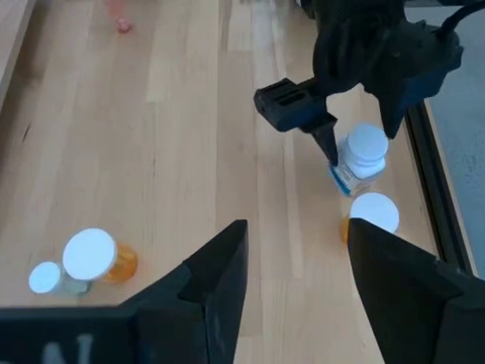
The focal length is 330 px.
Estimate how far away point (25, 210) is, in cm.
36.9
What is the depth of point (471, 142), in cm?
140.3
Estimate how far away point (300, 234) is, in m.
0.363
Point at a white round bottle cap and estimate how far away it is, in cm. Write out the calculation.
Position in the image: (90, 256)
Endpoints: (63, 254), (116, 254)
Size in the image = 116 - 63 = 53 px
Actual size ≈ 4.7 cm
Depth = focal length · actual size / size in the image = 330 · 4.7 / 53 = 29.3 cm
